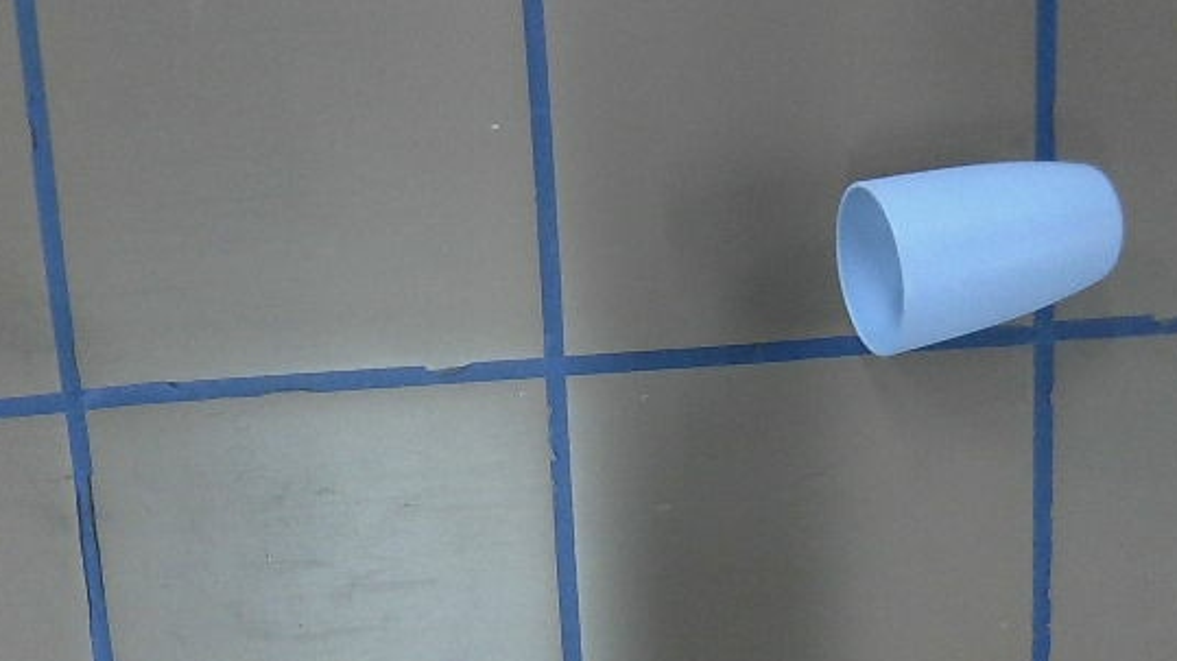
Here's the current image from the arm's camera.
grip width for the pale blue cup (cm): 7.1
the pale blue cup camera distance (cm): 43.6
